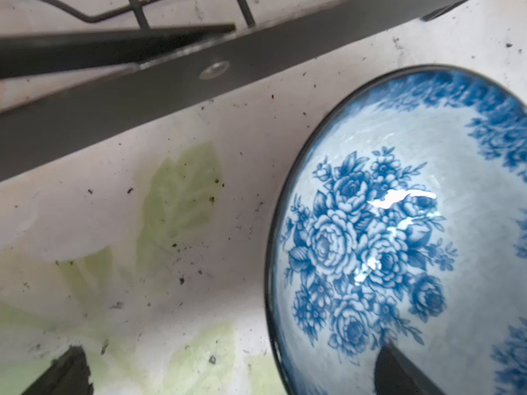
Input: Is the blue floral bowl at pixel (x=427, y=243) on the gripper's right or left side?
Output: right
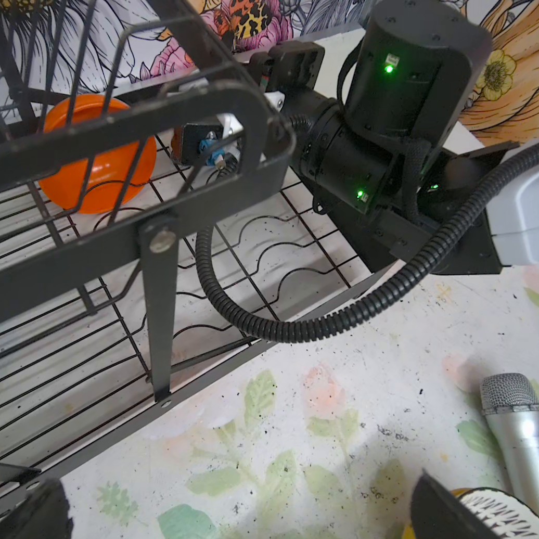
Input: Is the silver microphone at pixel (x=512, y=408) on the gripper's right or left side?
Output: right
